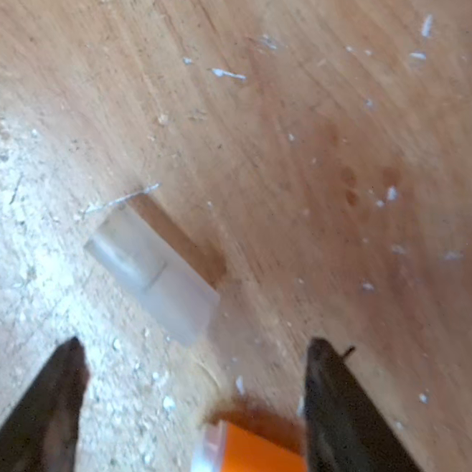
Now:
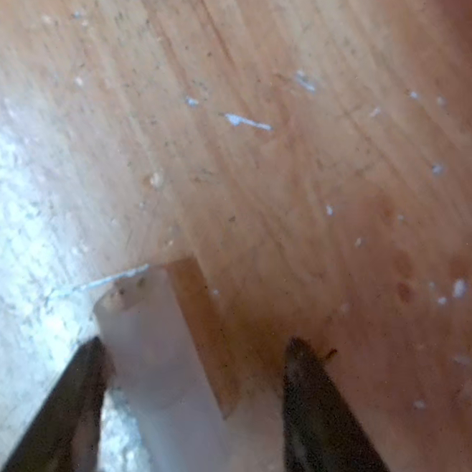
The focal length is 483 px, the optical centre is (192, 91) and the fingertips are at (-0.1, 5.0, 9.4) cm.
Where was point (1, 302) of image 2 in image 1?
[50, 217]
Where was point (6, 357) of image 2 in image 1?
[53, 260]
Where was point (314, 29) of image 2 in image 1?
[274, 4]
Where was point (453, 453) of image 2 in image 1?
[396, 325]
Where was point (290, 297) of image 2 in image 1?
[265, 205]
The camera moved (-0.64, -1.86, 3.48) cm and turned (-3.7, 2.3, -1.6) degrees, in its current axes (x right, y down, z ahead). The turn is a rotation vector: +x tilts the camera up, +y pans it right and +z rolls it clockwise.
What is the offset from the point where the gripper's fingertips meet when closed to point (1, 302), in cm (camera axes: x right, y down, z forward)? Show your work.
In image 1: (50, 217)
Lens distortion: small
With the camera's turn undone = (50, 217) rotated by (3.7, -2.3, 1.6) degrees = (28, 181)
Shift in y = 181 − 302 = -121 px
Pixels from centre = 181 − 91 = 90 px
Depth = (focal length × move down − pixels from centre × move ahead) ÷ shift = (483 × (-1.86) − 90 × 3.48) ÷ (-121) = (-898.38 − 313.2) ÷ (-121) = -1211.58 ÷ (-121) = 10.0 cm
Right of the camera ≈ -4.0 cm
Down from the camera ≈ 4.1 cm
From the fingertips = (right, down, depth) − fingertips = (-4.0, 4.1, 10.0) − (-0.1, 5.0, 9.4) = (-3.9, -0.9, 0.6) cm
Between the fingers? maybe
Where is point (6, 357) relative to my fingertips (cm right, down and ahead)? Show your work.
In image 1: (53, 260)
Lens distortion: small
With the camera's turn undone = (53, 260) rotated by (3.7, -2.3, 1.6) degrees = (31, 223)
Shift in y = 223 − 357 = -134 px
Pixels from centre = 223 − 91 = 132 px
Depth = (focal length × move down − pixels from centre × move ahead) ÷ shift = (483 × (-1.86) − 132 × 3.48) ÷ (-134) = (-898.38 − 459.36) ÷ (-134) = -1357.74 ÷ (-134) = 10.1 cm
Right of the camera ≈ -3.9 cm
Down from the camera ≈ 5.2 cm
From the fingertips = (right, down, depth) − fingertips = (-3.9, 5.2, 10.1) − (-0.1, 5.0, 9.4) = (-3.8, 0.2, 0.7) cm
Between the fingers? maybe
